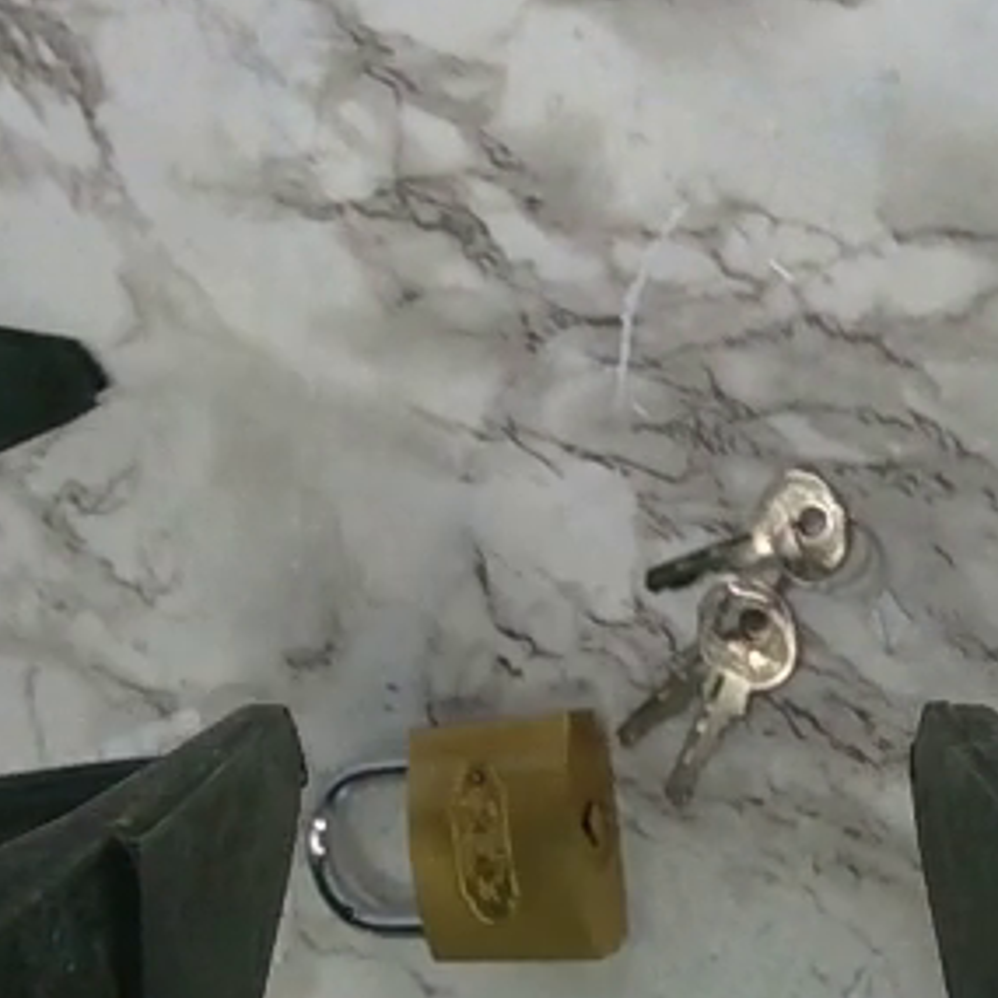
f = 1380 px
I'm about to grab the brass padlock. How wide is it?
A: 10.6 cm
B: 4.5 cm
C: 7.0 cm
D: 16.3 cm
B: 4.5 cm

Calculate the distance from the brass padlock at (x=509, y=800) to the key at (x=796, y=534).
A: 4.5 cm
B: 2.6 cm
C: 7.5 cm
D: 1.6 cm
C: 7.5 cm

